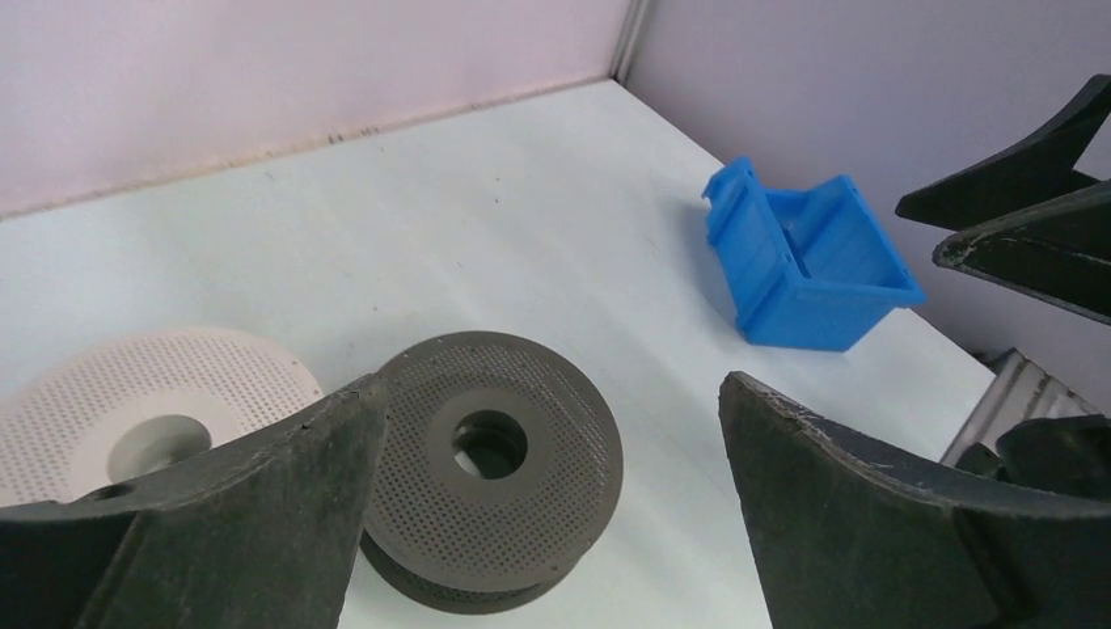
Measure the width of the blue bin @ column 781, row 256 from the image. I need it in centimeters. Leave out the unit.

18.7

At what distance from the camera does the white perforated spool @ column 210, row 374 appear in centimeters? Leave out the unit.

38.2

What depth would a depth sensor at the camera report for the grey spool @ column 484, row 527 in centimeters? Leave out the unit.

36.3

